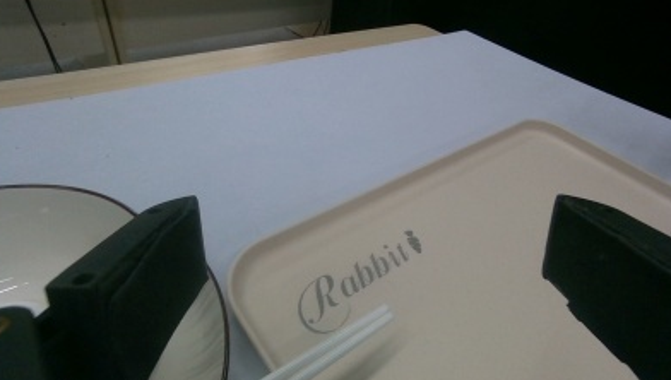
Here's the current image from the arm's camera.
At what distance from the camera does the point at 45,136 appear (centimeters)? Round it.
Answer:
Around 29 cm
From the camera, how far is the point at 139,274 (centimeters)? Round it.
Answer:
Around 7 cm
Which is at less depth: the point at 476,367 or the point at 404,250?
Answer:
The point at 476,367
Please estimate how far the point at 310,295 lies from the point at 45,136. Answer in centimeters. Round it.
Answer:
Around 24 cm
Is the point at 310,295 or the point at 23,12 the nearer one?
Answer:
The point at 310,295
